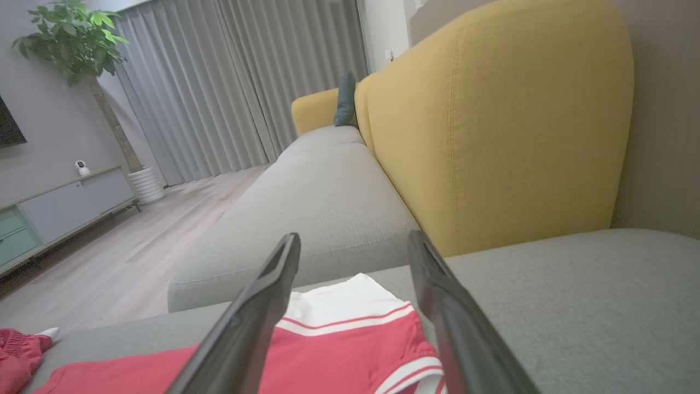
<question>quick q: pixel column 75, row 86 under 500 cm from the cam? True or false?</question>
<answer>true</answer>
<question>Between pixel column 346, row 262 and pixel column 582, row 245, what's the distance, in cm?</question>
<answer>about 36 cm</answer>
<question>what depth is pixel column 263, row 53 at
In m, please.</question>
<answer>about 3.21 m</answer>
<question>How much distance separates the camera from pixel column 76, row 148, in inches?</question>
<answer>about 99 in</answer>
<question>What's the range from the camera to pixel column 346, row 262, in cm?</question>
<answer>about 52 cm</answer>
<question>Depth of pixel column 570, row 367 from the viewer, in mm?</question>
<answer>about 194 mm</answer>
